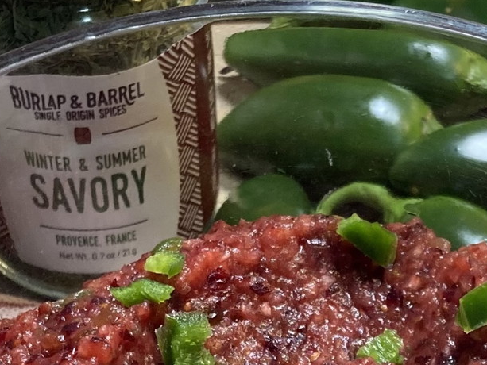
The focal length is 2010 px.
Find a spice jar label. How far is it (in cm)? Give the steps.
Position in the image: (85, 167)
Edges: (67, 78), (106, 269)
Size in pixels = √((106 − 67)² + (269 − 78)²) = 195 px
Real size ≈ 3.8 cm
Distance from the camera = focal length × real size / size in pixels = 2010 × 3.8 / 195 = 39.2 cm
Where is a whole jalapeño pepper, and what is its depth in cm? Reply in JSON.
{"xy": [384, 62], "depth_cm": 41.7}
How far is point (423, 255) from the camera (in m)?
0.347
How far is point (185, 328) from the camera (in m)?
0.332
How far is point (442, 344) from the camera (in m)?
0.338
